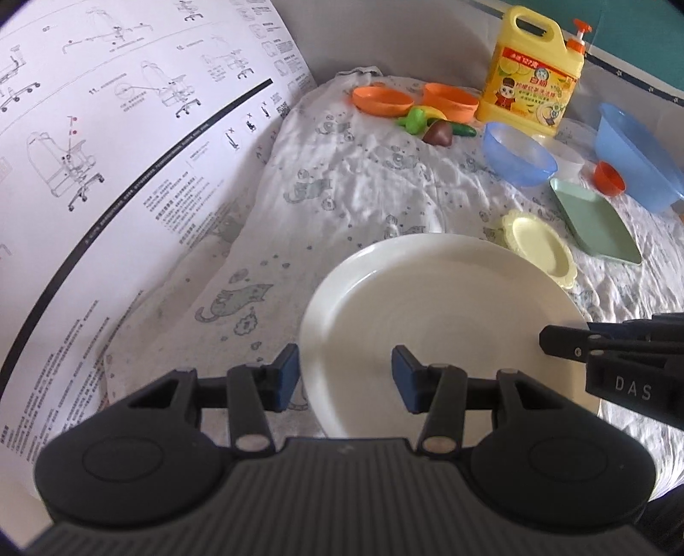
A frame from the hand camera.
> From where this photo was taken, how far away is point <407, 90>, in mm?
488 mm.
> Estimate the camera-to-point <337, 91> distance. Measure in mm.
456 mm.
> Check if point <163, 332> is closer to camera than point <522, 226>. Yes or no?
Yes.
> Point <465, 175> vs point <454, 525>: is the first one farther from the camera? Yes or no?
Yes.
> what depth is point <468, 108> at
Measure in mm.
410 mm.
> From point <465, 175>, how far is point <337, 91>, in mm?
261 mm.
